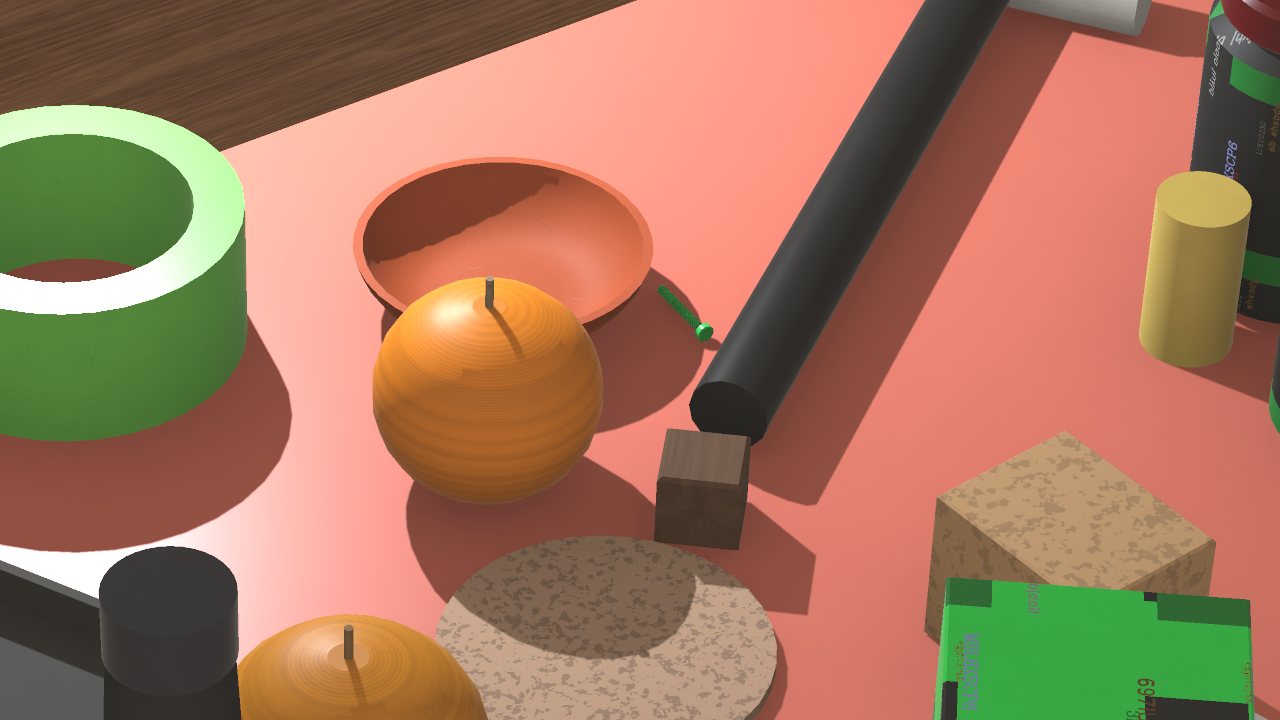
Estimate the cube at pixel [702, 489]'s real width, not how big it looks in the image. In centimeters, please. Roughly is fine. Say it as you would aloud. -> three centimetres
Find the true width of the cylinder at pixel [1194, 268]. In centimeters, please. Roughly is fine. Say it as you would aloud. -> three centimetres
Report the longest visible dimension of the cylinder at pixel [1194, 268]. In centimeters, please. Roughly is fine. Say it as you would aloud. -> six centimetres
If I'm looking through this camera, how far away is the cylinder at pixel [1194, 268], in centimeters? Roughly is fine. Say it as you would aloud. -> one hundred forty-eight centimetres
